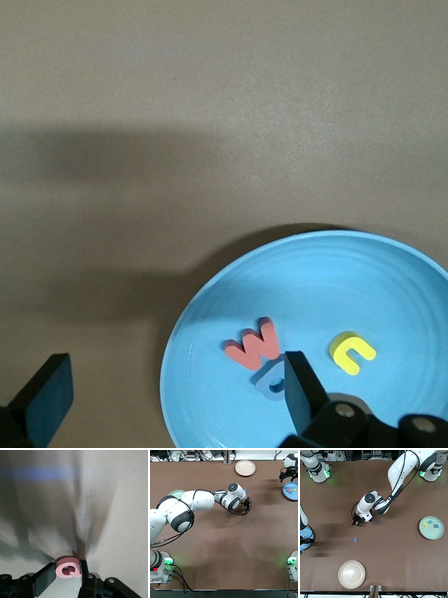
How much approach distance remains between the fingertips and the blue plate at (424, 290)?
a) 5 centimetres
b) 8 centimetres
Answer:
a) 5 centimetres
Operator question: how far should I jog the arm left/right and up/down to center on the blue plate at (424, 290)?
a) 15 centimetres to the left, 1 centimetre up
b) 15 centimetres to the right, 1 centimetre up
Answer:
b) 15 centimetres to the right, 1 centimetre up
